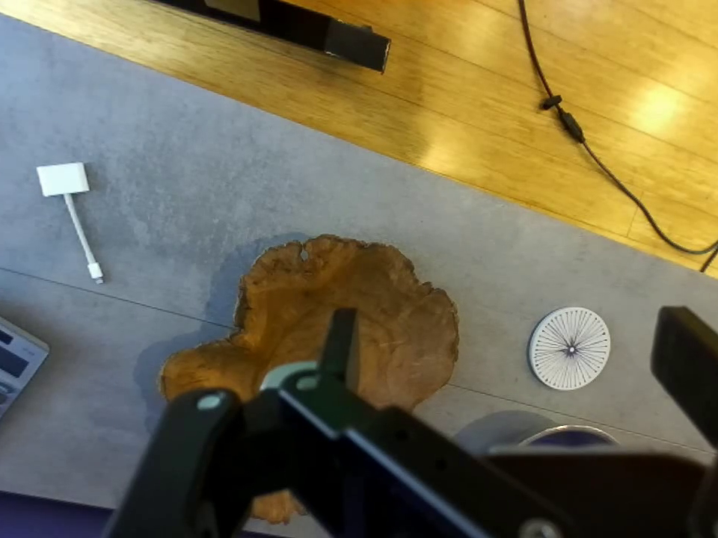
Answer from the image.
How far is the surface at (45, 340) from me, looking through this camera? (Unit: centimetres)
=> 56 centimetres
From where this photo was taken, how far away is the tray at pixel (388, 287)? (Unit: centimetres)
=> 56 centimetres
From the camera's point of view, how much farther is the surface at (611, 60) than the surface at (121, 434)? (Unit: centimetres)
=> 74 centimetres
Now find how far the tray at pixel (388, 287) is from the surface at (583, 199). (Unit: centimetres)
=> 105 centimetres
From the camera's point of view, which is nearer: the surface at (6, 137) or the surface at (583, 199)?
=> The surface at (6, 137)
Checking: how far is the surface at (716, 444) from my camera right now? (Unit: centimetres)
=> 12 centimetres
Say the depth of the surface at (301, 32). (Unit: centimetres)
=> 113 centimetres
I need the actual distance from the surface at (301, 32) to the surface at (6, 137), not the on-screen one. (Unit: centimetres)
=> 74 centimetres
